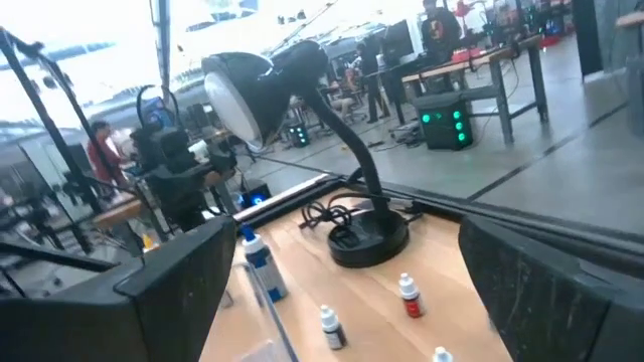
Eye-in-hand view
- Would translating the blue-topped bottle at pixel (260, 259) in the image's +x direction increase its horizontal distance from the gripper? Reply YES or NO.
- NO
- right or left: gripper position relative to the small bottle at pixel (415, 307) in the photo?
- Left
